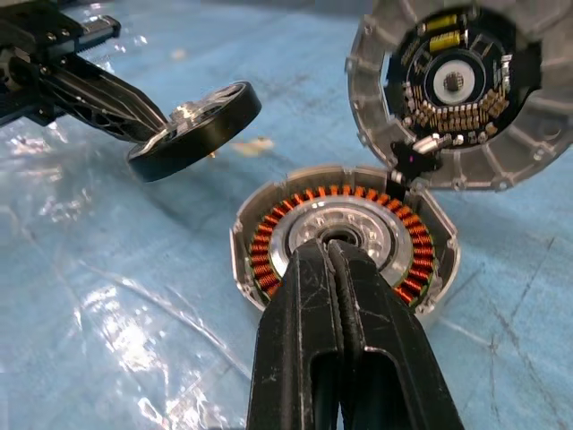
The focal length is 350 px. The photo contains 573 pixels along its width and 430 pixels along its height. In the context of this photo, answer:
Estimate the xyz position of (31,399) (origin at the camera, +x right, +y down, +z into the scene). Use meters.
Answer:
(-0.107, 0.077, 0.148)

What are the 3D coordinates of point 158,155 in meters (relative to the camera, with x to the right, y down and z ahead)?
(-0.063, -0.031, 0.176)

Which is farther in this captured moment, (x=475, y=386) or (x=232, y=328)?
(x=232, y=328)

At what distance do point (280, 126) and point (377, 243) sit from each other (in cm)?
16.1

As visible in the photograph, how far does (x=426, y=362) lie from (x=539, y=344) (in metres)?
0.112

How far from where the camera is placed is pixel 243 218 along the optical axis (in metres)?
0.163

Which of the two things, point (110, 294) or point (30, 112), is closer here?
point (110, 294)

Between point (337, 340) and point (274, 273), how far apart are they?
0.084 m

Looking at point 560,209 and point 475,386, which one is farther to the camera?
point 560,209

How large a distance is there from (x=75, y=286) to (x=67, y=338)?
0.032 metres

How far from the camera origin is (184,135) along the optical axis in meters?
0.168

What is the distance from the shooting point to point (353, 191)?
0.181 meters

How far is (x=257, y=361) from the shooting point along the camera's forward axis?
0.203 ft

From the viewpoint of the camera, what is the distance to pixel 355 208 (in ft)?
0.539

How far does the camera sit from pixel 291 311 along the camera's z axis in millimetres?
68

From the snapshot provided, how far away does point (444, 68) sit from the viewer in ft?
0.459

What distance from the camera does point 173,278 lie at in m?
0.185

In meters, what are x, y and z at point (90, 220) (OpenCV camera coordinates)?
(-0.124, 0.003, 0.227)

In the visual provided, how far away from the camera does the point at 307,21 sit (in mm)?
478

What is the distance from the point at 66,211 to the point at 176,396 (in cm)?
15.9

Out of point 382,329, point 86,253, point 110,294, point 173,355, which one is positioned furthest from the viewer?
point 86,253

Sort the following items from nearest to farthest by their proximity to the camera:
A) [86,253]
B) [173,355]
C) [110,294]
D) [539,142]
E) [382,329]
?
[382,329], [539,142], [173,355], [110,294], [86,253]
